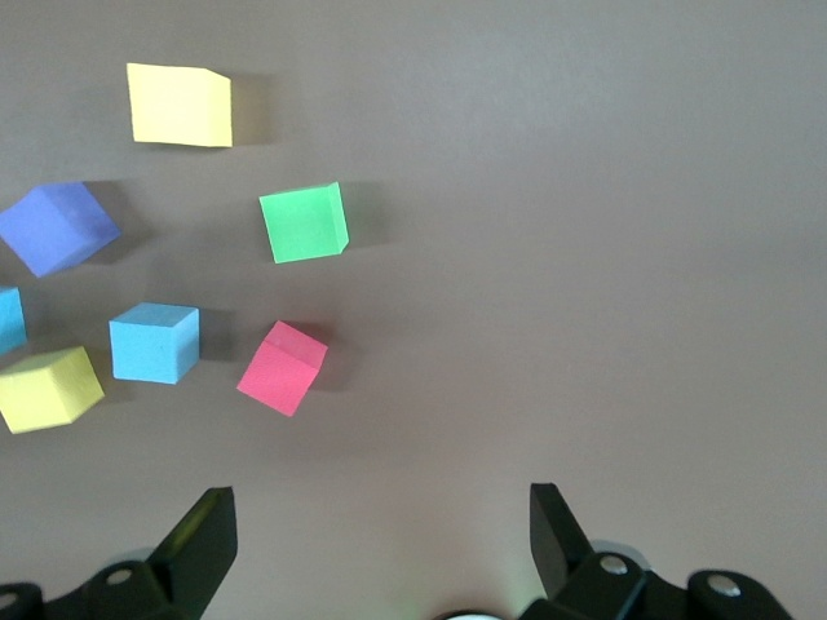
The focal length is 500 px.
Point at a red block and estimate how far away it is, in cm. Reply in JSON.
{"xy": [282, 368], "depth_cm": 47.9}
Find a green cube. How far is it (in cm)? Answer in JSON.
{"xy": [304, 221], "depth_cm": 43.8}
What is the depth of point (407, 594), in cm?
64.7
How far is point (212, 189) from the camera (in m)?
0.486
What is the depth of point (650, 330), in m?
0.534
